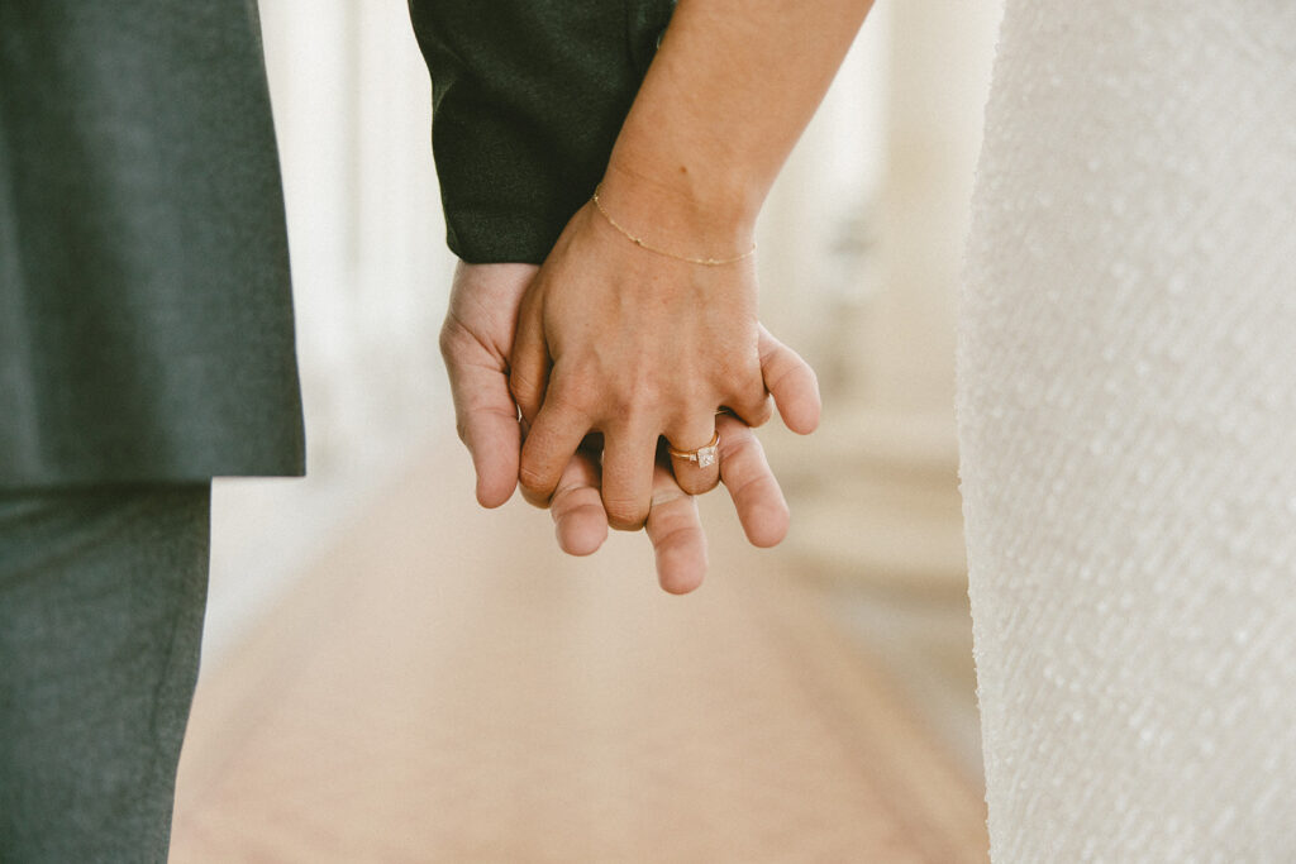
What's the camera's distance to the thin gold chain bracelet at pixel [665, 251]?
A) 64.4 cm B) 100.7 cm C) 41.2 cm
Answer: A) 64.4 cm
Before I go further, how long is the thin gold chain bracelet at pixel [665, 251]?
A) 2.8 cm B) 5.9 cm
Answer: B) 5.9 cm
